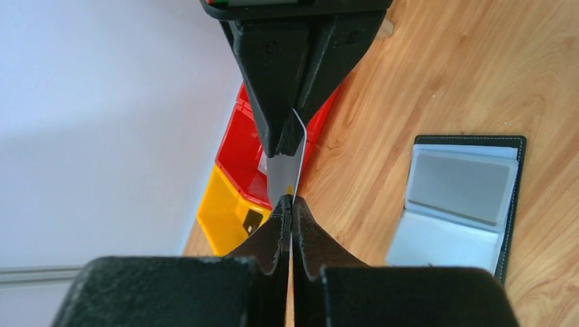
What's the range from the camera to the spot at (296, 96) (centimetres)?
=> 11.8 centimeters
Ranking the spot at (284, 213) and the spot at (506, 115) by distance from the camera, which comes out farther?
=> The spot at (506, 115)
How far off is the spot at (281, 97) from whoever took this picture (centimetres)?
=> 11.1 centimeters
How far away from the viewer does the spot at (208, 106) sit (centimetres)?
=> 69.4 centimeters
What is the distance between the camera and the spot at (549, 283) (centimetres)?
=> 22.7 centimeters
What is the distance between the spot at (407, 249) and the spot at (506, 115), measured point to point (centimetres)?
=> 15.7 centimeters
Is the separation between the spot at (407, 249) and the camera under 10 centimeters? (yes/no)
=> No
